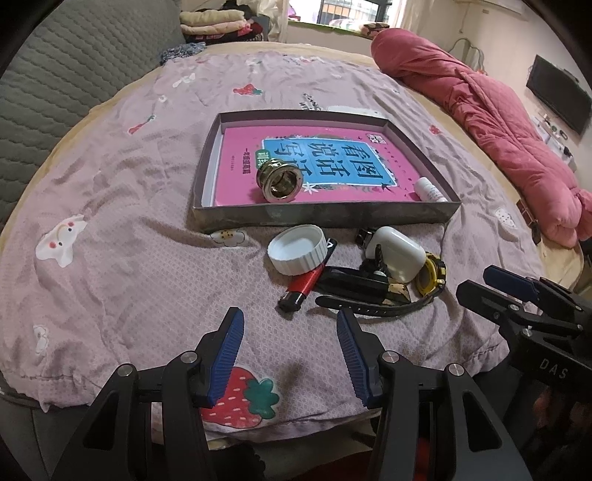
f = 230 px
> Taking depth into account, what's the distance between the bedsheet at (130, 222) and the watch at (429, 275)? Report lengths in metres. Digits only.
0.31
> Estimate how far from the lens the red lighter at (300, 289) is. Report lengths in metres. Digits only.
0.18
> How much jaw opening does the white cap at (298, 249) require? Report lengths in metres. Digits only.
0.05
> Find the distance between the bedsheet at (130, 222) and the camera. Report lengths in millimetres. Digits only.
191
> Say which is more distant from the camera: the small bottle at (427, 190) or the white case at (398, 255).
small bottle
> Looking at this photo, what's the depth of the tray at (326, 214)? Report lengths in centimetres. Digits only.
21
